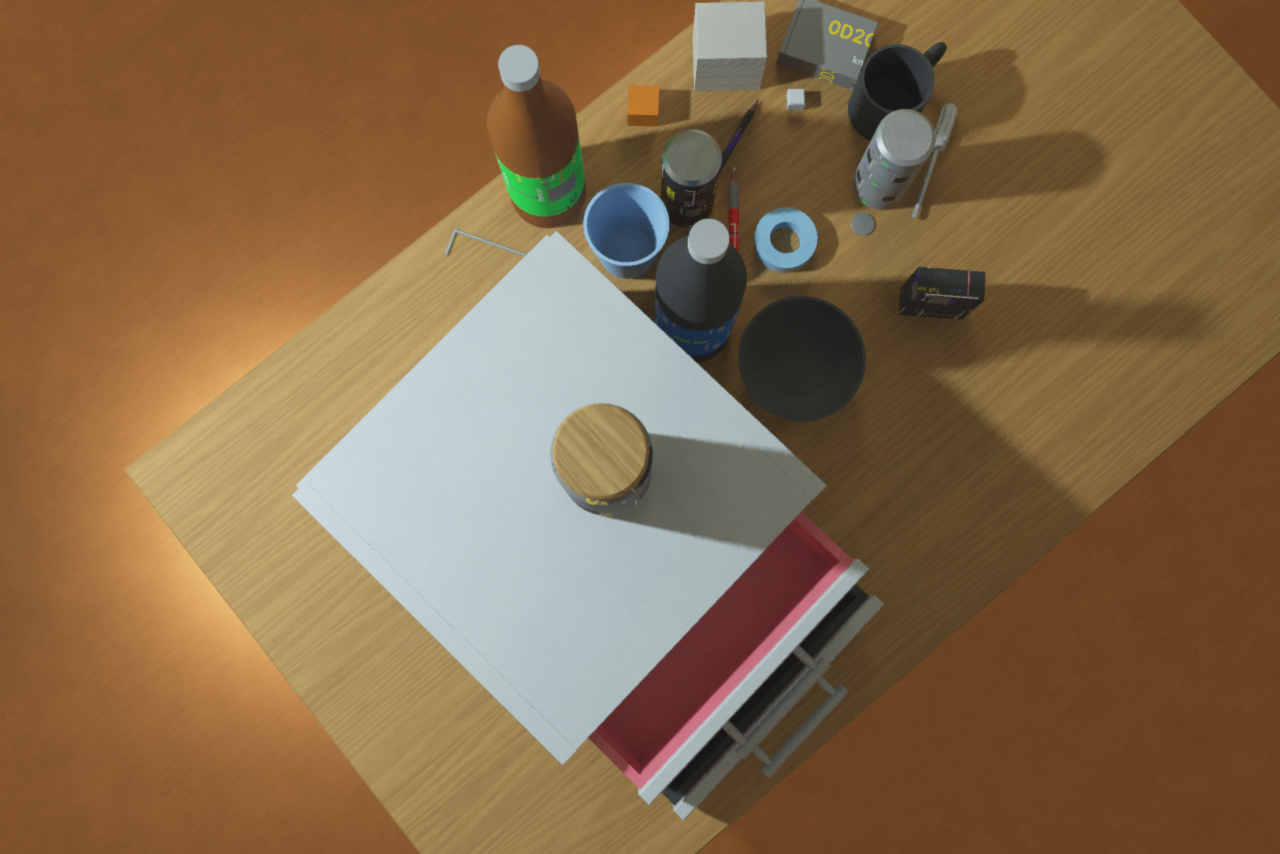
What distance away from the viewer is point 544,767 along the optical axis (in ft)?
3.809

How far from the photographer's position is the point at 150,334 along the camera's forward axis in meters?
1.997

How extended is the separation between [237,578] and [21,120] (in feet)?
4.110

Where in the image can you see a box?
(827, 43)

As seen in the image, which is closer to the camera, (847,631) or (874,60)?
(847,631)

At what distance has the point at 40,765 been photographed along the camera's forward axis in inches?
75.10

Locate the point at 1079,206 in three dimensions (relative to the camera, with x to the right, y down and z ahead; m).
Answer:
(0.437, -0.219, 1.232)

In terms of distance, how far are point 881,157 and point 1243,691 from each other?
126.2 centimetres

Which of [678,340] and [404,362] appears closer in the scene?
[678,340]

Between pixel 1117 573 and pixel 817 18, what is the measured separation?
111.4 centimetres

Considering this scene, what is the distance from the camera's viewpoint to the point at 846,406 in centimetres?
120.6

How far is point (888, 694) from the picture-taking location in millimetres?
1919

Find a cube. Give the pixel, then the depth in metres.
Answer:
(643, 105), 1.215 metres

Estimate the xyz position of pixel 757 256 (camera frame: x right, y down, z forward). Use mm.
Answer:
(116, -168, 1223)

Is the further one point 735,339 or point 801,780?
point 801,780

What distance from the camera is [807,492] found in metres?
0.982

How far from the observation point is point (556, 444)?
83.8 centimetres

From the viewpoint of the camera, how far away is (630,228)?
122.6 centimetres

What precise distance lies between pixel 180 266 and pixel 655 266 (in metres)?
1.100
